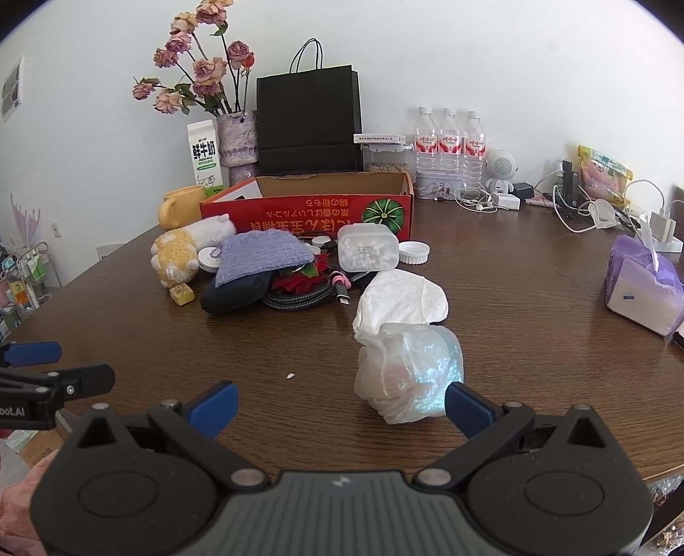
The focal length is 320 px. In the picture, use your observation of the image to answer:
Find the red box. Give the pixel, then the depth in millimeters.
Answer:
(308, 214), 433 millimeters

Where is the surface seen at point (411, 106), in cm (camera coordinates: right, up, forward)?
(17.6, 51.8, 68.3)

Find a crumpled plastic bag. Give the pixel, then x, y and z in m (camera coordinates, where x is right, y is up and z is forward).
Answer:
[411,368], at (0.034, -0.029, 0.153)

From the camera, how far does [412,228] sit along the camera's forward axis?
49.8 centimetres

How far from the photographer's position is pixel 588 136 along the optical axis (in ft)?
1.930

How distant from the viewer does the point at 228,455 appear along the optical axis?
62 millimetres

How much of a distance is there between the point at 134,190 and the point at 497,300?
4.032 ft

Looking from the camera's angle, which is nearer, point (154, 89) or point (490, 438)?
point (490, 438)

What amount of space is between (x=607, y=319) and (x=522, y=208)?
47.3 centimetres

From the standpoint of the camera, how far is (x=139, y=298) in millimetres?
343

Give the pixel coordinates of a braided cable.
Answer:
(299, 297)

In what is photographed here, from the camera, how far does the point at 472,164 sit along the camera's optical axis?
2.263 feet

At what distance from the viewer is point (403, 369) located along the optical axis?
0.501 feet

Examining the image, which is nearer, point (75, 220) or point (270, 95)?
point (270, 95)

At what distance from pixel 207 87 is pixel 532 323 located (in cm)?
78.6

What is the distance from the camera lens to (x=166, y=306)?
324 mm

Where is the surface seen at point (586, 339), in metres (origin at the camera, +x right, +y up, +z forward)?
(0.231, -0.029, 0.236)

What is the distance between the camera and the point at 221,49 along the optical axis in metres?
0.646

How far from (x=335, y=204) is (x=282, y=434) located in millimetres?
323

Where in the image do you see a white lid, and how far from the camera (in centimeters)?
(413, 252), 37.4 centimeters

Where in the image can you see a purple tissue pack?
[641,287]
